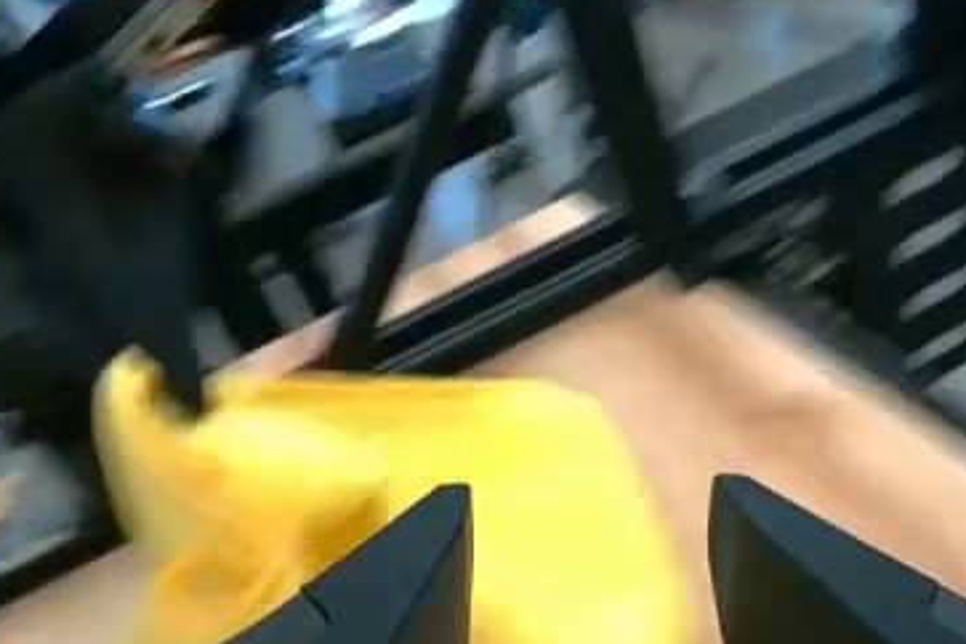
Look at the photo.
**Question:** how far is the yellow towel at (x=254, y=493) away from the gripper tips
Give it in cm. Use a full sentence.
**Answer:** The distance from the fingertips to the yellow towel at (x=254, y=493) is 11.8cm.

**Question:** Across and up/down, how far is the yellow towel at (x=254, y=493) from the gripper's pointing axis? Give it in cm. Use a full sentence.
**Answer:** To line the gripper up with the yellow towel at (x=254, y=493) in its own frame, it should move 7.3cm left and 4.1cm down.

